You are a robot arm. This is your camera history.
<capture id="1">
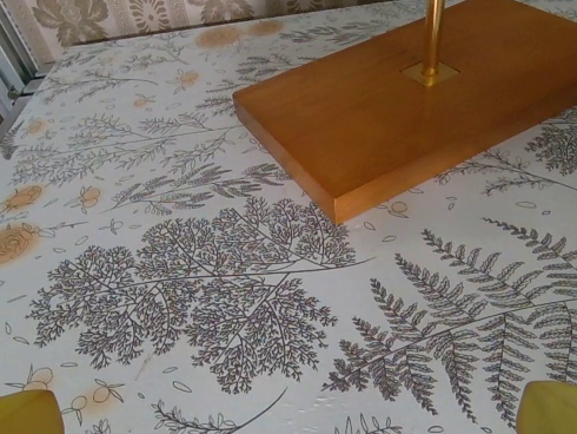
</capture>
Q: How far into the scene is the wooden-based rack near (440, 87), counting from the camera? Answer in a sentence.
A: Its depth is about 26.8 cm.
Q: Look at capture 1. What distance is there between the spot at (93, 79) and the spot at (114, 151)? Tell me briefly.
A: Roughly 11.3 cm in a straight line.
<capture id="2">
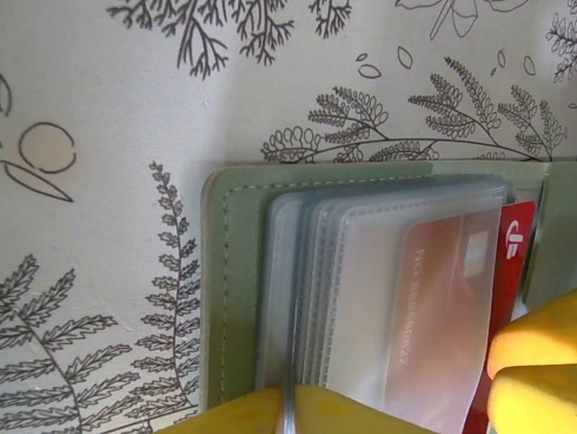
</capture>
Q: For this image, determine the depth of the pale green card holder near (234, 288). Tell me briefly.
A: Maybe 8.4 cm.
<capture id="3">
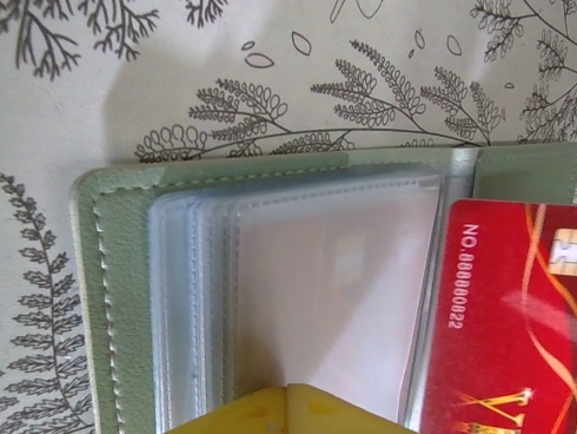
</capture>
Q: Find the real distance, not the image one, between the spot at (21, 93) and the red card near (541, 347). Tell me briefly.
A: About 12.0 cm, straight-line.
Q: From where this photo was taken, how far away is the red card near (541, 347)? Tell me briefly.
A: 11.0 cm or so.
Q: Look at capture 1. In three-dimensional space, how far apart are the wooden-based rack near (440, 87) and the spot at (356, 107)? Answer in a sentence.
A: It's about 5.1 cm.
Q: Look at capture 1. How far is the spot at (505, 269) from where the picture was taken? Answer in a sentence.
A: It's about 19.5 cm away.
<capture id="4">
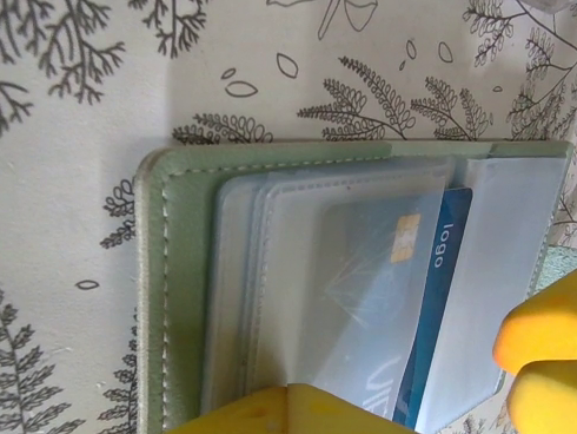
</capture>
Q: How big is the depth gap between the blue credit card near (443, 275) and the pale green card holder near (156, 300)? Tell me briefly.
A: About 4.9 cm.
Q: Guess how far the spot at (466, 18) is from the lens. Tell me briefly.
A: 11.1 cm or so.
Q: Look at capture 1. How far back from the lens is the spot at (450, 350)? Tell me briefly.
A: Depth: 17.3 cm.
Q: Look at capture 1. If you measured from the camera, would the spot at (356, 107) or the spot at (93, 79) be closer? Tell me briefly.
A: The spot at (356, 107), I think.
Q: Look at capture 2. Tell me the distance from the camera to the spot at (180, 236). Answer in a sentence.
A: The spot at (180, 236) sits about 8.0 cm away.
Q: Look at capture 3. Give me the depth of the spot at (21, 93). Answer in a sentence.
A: I'd say 6.6 cm.
